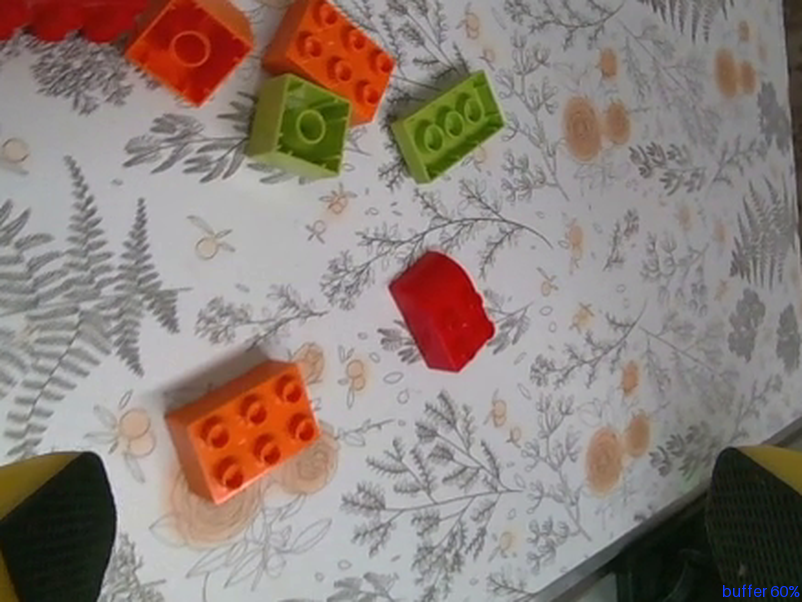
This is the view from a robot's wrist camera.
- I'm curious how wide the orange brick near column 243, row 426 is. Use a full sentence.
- The span of the orange brick near column 243, row 426 from edge to edge is 3.6 cm.
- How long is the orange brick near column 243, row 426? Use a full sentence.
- The true length of the orange brick near column 243, row 426, not its pixel size, is 5.0 cm.
